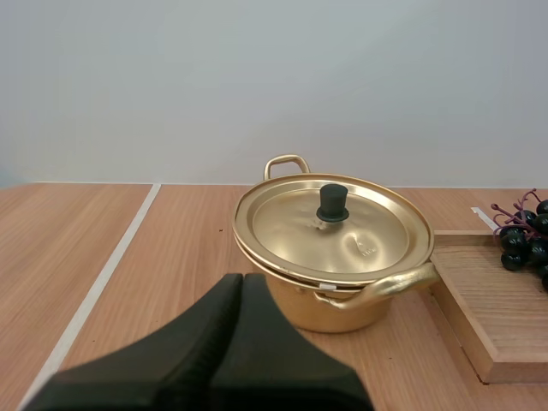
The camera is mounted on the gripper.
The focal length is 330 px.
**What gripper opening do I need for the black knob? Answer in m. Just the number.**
0.021

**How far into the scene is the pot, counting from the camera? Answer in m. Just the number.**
0.247

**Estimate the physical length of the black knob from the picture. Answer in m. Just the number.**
0.033

